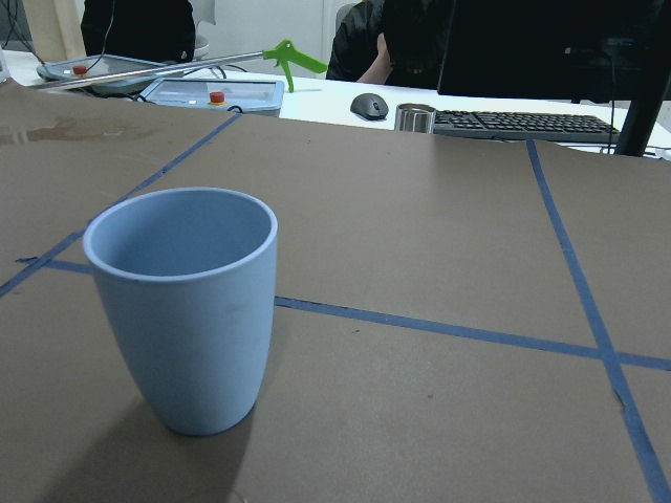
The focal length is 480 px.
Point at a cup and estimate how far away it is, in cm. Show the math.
Pixel: (182, 259)
Opposite edges: (165, 191), (242, 417)
Size in the image = √((242 − 165)² + (417 − 191)²) = 239 px
Real size ≈ 11.8 cm
Depth = focal length × real size / size in the image = 480 × 11.8 / 239 = 23.7 cm
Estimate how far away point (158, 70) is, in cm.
111.9
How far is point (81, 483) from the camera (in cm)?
21.9
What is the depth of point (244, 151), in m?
0.577
